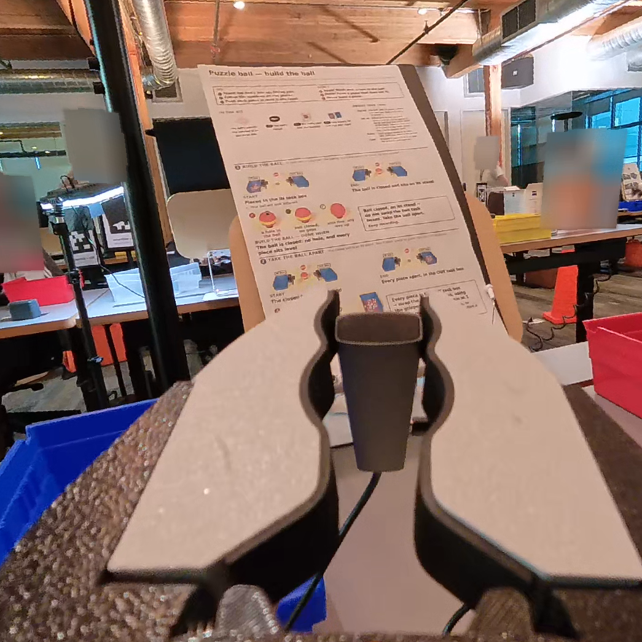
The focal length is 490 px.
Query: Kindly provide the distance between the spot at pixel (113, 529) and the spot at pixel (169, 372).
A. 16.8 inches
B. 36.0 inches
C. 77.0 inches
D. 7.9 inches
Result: B
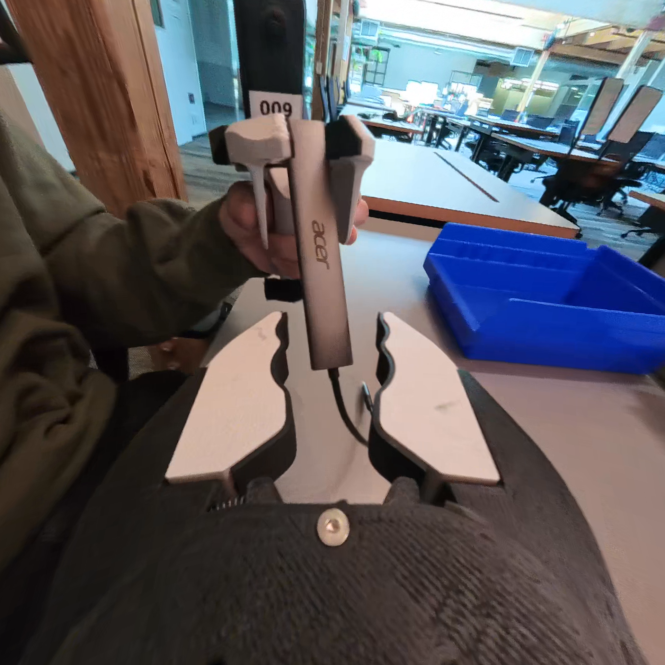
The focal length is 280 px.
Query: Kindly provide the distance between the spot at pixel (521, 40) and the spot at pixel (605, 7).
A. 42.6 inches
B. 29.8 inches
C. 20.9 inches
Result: A
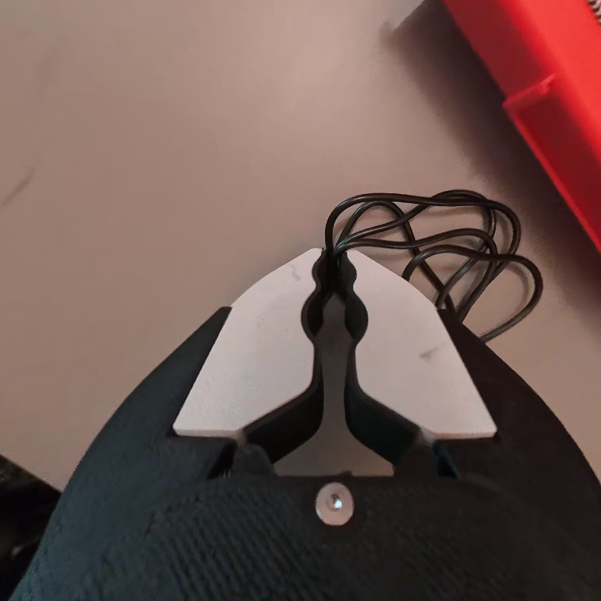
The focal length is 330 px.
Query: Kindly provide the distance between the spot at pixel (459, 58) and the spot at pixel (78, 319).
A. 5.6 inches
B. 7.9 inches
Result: B
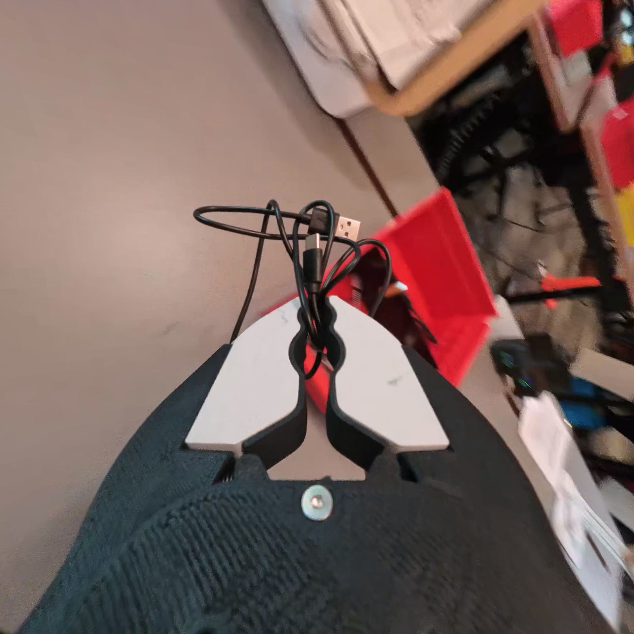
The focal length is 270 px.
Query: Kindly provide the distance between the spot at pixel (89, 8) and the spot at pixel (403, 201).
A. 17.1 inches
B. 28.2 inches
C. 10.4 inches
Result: A
